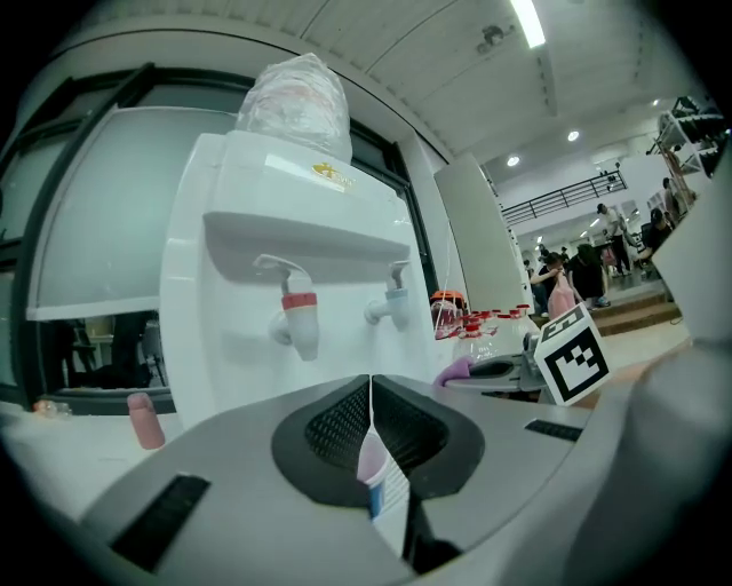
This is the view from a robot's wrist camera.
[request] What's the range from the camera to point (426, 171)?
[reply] 147.9 cm.
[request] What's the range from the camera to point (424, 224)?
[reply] 152.9 cm.
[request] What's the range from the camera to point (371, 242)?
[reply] 19.9 cm.
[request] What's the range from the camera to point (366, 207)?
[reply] 19.2 cm.
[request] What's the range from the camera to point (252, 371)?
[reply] 11.9 cm.
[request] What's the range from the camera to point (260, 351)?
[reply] 12.7 cm.
